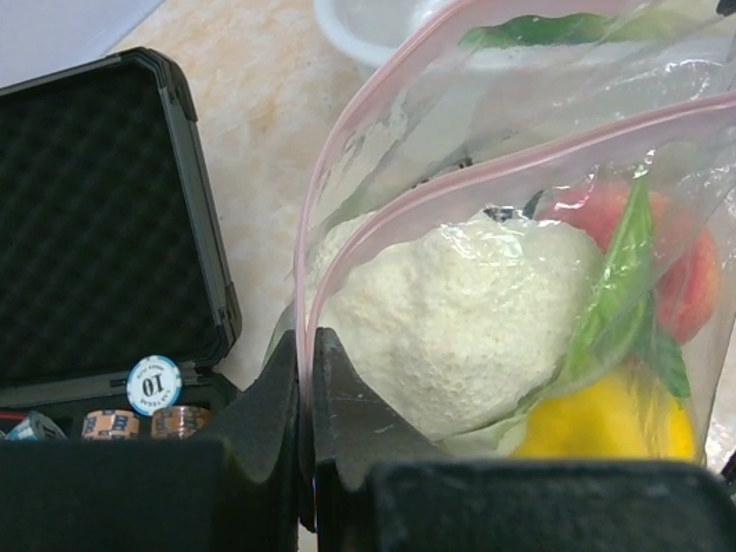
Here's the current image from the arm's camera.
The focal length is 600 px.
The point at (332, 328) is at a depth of 15 cm.
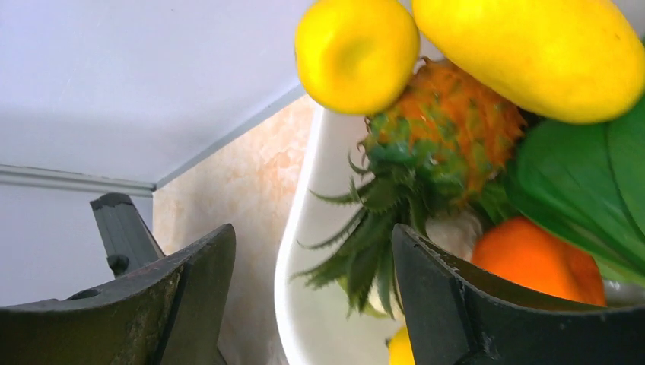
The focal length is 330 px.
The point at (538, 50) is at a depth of 15 cm.
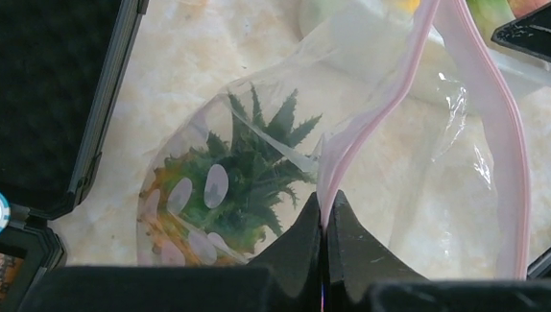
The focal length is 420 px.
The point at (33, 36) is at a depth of 31 cm.
